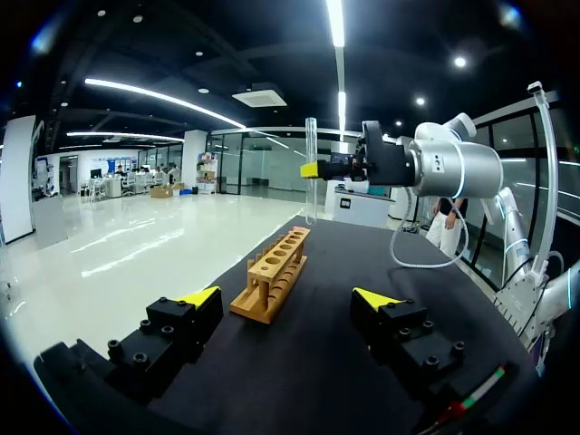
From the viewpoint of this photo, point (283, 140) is 5.4 m away.
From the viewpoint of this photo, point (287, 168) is 5.5 m away.
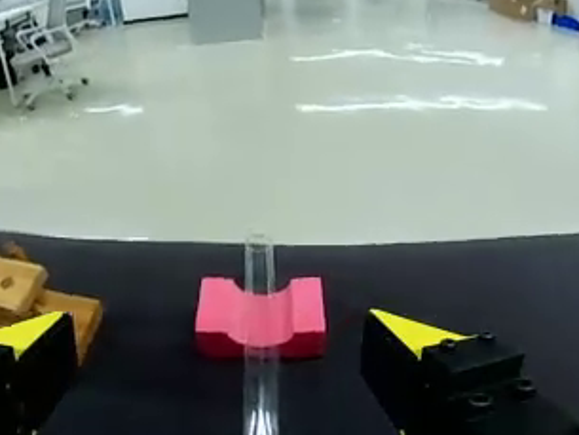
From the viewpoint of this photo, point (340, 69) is 3.0 m away.
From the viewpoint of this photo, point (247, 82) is 2.7 m away.
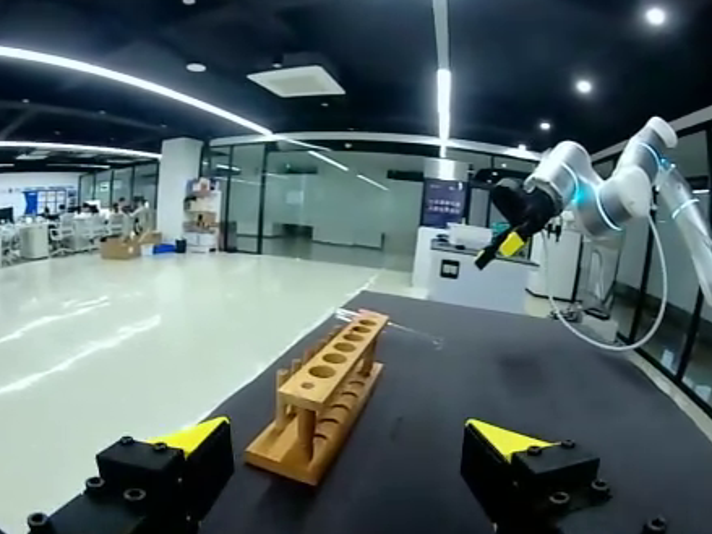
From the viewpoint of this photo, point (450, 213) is 4.8 m away.
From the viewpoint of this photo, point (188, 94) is 3.8 m away.
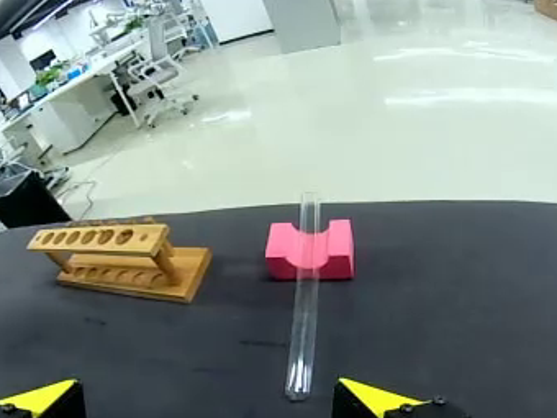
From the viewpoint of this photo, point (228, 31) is 4.7 m away.
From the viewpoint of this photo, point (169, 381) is 0.3 m away.
